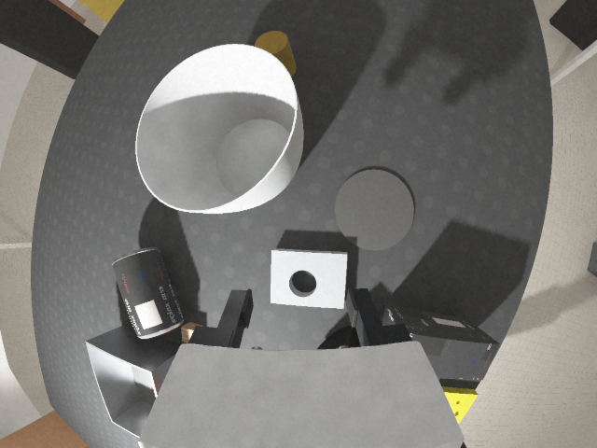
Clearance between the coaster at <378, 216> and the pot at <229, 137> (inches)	2.2 inches
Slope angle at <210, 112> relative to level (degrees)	78°
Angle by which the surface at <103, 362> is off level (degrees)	90°
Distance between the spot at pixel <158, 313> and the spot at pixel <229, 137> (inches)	9.5 inches
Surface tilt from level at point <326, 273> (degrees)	0°
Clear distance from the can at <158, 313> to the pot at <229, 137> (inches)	4.2 inches
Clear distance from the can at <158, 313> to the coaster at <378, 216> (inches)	9.1 inches
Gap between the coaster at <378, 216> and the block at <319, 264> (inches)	0.5 inches
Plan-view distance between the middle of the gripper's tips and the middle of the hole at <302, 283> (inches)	1.0 inches
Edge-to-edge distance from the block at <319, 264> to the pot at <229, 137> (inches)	2.1 inches
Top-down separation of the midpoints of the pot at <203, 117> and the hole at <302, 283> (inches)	6.4 inches
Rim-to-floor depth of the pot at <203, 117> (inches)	5.0 inches
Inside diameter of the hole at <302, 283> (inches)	1.2 inches
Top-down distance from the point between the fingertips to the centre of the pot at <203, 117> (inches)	5.9 inches
